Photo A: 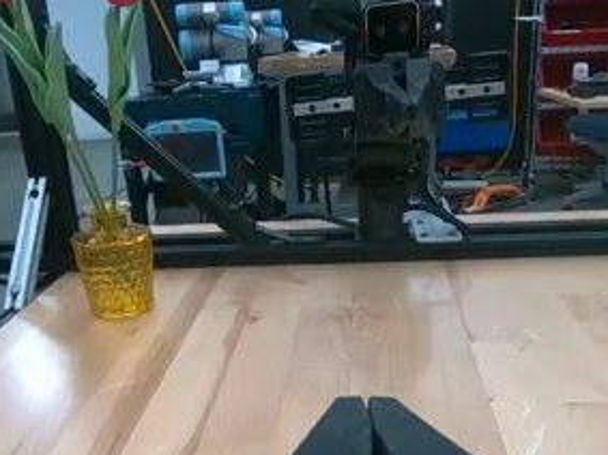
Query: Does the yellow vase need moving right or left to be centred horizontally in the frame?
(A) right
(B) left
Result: (A) right
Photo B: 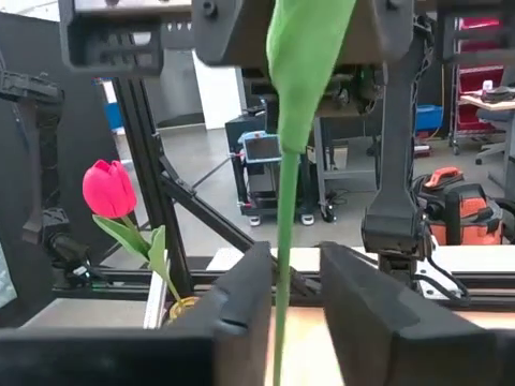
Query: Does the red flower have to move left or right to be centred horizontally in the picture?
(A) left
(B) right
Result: (B) right
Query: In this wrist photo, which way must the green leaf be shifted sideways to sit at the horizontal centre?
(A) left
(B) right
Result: (B) right
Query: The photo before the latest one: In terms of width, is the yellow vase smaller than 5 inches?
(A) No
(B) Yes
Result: (B) Yes
